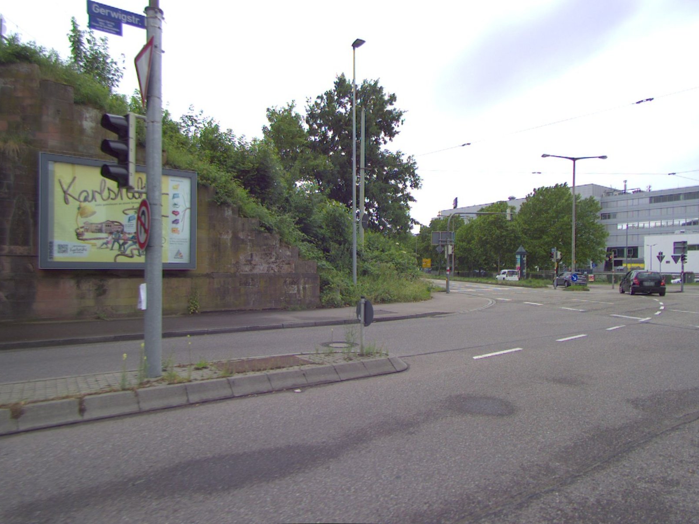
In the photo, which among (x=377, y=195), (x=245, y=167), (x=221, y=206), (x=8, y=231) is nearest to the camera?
(x=8, y=231)

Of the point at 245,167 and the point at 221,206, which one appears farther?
the point at 245,167

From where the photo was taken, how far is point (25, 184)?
10.5m

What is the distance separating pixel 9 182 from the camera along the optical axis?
33.5ft

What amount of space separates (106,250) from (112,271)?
61 centimetres

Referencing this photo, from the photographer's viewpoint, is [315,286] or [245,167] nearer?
[315,286]

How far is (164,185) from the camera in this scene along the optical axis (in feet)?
40.5

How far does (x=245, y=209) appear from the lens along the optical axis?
555 inches

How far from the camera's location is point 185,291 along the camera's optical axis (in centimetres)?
1273

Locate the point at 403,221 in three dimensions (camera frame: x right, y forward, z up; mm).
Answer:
(5323, 43033, 3903)

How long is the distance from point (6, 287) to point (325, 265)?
10713 mm

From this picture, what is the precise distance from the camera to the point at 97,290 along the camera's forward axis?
11337mm

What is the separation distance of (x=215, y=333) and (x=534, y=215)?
77325 millimetres

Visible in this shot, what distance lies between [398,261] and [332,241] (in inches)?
201

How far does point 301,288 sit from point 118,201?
6400 mm

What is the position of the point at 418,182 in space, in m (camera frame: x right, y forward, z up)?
(7.77, 48.92, 8.60)

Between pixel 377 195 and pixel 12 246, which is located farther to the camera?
pixel 377 195

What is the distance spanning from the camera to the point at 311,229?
63.0ft

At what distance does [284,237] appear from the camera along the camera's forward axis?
591 inches

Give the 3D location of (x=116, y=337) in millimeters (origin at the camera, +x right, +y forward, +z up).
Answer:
(-4739, 8539, -1485)

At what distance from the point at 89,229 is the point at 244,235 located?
14.7ft

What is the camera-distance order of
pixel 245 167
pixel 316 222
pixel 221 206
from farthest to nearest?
pixel 316 222 > pixel 245 167 > pixel 221 206

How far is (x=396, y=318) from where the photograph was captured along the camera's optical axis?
1284 centimetres
